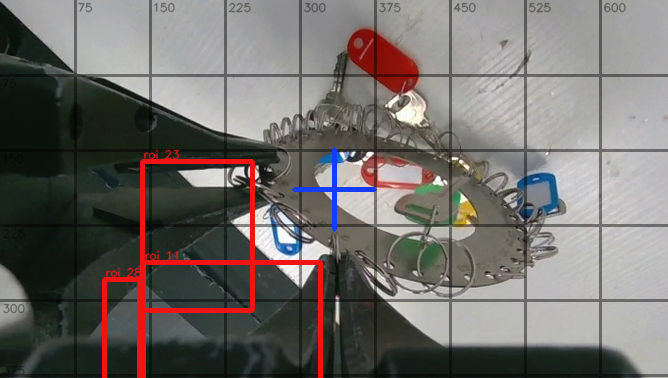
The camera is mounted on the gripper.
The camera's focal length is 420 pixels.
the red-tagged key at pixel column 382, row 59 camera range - 259 millimeters.
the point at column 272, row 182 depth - 172 millimeters.
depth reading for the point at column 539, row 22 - 233 millimeters.
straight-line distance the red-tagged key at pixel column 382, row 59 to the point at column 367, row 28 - 20 millimeters.
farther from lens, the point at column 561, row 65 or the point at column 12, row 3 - The point at column 12, row 3.
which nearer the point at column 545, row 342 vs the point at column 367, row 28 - The point at column 367, row 28.
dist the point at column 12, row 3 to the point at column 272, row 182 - 279 millimeters.
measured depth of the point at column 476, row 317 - 320 millimeters.
